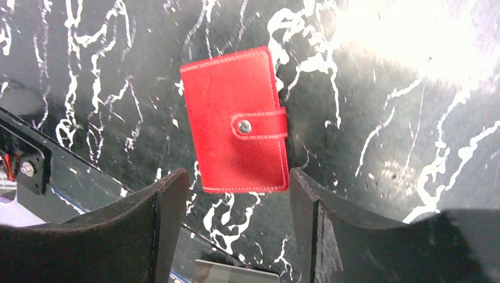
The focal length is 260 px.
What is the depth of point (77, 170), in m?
0.303
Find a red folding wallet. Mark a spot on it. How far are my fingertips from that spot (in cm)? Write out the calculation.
Where the fingertips would meet: pixel (236, 174), depth ≈ 14.9 cm
Red folding wallet: pixel (236, 113), depth ≈ 19.3 cm
Forward = object depth − fingertip depth = 19.3 − 14.9 = 4.4 cm
Right of the fingertips ≈ -0.2 cm
Down from the fingertips ≈ -4.1 cm
Total distance = √(forward² + right² + down²) = √(4.4² + (-0.2)² + (-4.1)²) = 6.0 cm
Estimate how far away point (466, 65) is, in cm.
15.1
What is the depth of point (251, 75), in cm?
18.0
